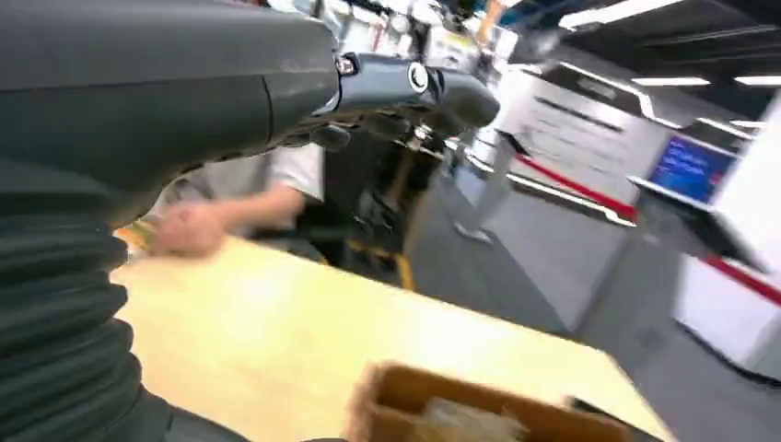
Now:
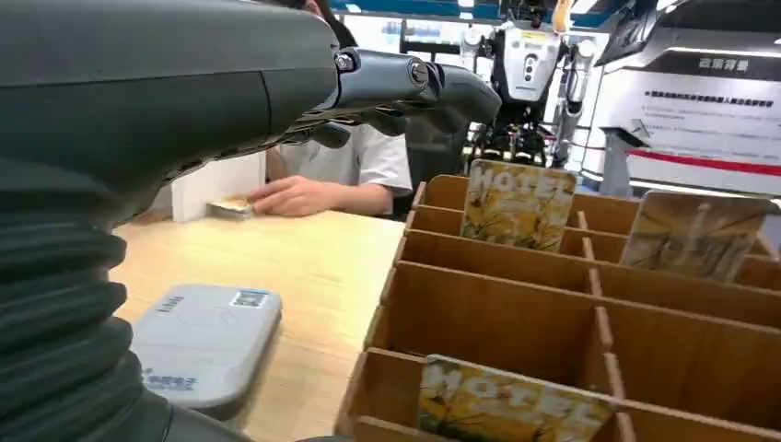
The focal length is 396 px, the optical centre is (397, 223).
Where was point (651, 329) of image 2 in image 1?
out of view
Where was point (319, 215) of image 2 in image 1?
[224, 248]
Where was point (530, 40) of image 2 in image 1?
[453, 43]
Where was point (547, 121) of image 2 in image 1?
hidden
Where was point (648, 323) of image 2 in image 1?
out of view
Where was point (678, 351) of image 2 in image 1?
out of view
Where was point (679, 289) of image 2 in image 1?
out of view
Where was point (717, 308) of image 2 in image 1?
out of view
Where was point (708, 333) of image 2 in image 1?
out of view
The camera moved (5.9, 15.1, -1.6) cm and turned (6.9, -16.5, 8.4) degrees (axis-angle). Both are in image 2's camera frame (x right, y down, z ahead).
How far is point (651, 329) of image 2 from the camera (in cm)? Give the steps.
Match in image 1: out of view, so can't triangulate
Depth by eye ≈ 17.9 cm
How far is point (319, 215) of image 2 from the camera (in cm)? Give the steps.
Match in image 1: (224, 248)
Lens distortion: small
Corrected for the turn = (224, 248) rotated by (-6.9, 16.5, -8.4) degrees = (354, 309)
Disparity in y = 309 - 215 = 94 px
Pixels from centre = 309 - 223 = 86 px
Depth = (focal length * move down - pixels from centre * move ahead) / disparity = (396 * 15.1 - 86 * (-1.6)) / 94 = (5979.6 - (-137.6)) / 94 = 6117.2 / 94 = 65.1 cm
